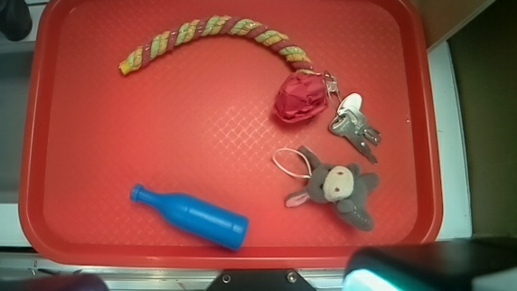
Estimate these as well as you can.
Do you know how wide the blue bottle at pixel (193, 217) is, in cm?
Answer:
About 3.2 cm across.
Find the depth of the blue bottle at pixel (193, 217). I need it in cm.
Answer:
The camera is 26.3 cm from the blue bottle at pixel (193, 217).
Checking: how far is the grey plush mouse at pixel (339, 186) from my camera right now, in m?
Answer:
Estimated at 0.258 m.
